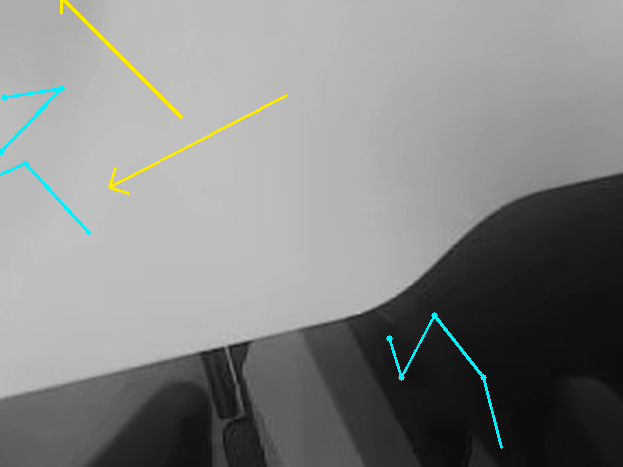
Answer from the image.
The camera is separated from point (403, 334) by 67.6 centimetres.
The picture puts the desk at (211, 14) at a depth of 28.4 centimetres.
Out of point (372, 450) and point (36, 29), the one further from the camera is point (372, 450).
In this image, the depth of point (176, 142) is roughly 29.2 centimetres.
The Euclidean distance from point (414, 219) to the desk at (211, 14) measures 8.1 centimetres.
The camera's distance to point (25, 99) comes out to 28.3 centimetres.
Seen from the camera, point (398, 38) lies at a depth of 29.2 centimetres.
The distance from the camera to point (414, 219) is 30.6 centimetres.
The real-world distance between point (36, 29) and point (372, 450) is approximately 51.4 centimetres.
